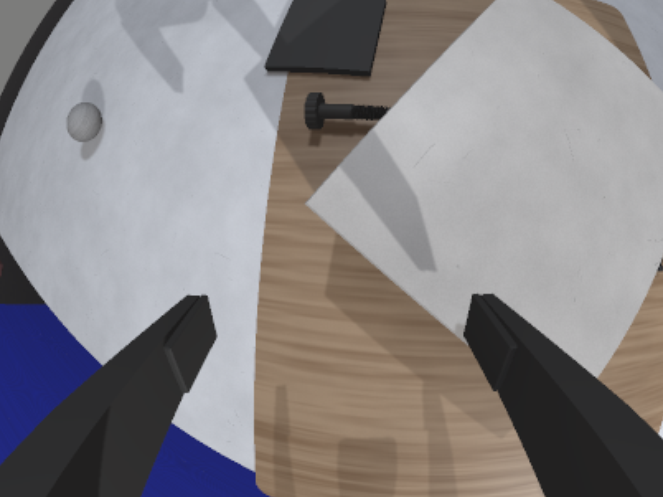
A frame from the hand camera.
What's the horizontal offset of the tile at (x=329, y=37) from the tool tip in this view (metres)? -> Should be 0.008 m left.
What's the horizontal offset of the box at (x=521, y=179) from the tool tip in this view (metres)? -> Should be 0.071 m right.
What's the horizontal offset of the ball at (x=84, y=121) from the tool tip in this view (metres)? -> Should be 0.247 m left.
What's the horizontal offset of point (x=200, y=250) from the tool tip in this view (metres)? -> Should be 0.097 m left.
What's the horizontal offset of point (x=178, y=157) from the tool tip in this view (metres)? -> Should be 0.127 m left.
